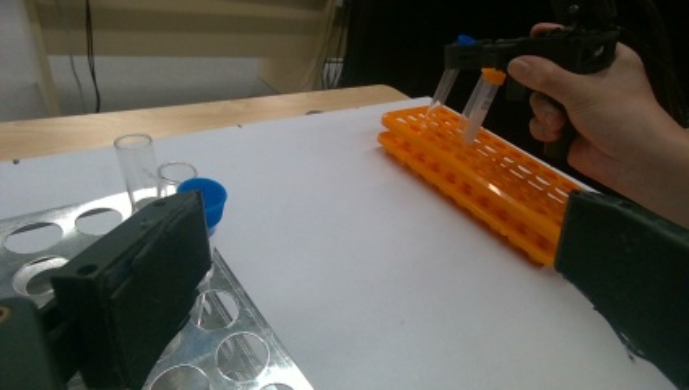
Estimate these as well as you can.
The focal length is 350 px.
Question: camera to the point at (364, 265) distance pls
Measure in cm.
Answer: 28.6 cm

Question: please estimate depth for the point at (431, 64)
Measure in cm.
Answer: 131.6 cm

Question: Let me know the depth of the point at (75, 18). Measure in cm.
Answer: 114.4 cm

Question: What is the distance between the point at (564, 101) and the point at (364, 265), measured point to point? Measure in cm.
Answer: 21.0 cm

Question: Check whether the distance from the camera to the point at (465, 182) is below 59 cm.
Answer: yes

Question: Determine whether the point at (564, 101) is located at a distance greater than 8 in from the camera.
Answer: yes

